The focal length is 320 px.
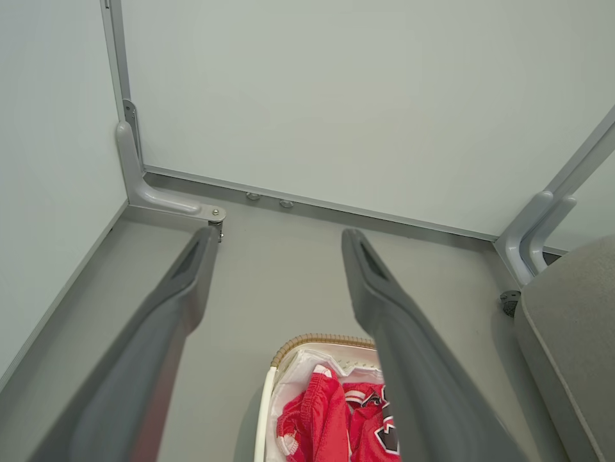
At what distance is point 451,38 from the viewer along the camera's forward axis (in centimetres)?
54.8

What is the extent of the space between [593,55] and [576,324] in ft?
1.528

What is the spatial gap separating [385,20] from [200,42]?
12.77 inches

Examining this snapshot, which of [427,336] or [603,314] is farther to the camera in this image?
[603,314]

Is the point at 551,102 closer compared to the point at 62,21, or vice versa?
the point at 62,21

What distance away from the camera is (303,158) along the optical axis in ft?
2.303

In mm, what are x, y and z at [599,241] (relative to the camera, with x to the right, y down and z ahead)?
(494, 18, 569)

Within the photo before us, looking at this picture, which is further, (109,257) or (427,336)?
(109,257)

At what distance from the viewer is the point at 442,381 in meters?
0.064

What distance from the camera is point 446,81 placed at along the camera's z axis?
1.962 ft

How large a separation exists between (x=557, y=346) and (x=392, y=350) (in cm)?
65.7

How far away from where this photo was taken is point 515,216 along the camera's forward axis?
2.696 feet

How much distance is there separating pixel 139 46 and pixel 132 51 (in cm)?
1.8

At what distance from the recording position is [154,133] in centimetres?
65.3

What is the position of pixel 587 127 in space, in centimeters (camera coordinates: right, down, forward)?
(56.1, -20.8, 66.4)

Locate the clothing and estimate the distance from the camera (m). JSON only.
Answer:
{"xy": [321, 417], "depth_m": 0.397}

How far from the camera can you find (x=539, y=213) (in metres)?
0.795

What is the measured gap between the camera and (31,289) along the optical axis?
0.377 m
